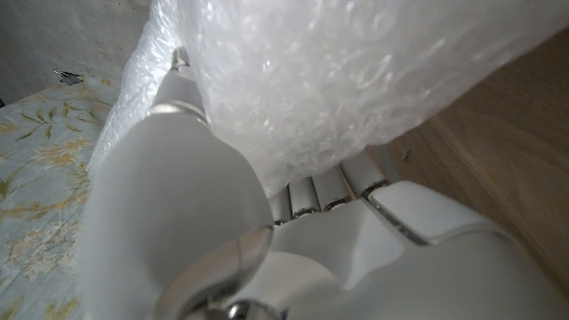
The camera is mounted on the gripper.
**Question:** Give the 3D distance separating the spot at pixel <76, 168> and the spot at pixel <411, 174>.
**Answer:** 64.9cm.

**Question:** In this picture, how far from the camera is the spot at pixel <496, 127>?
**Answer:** 16.3cm.

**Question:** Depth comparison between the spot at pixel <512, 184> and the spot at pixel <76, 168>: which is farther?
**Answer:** The spot at pixel <76, 168>.

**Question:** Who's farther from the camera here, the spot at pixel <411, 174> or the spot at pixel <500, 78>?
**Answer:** The spot at pixel <411, 174>.

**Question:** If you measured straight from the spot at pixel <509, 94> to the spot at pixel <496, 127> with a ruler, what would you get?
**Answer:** 2.4cm.

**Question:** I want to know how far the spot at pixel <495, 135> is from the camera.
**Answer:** 16.2cm.

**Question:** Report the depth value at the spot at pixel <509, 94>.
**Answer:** 15.7cm.

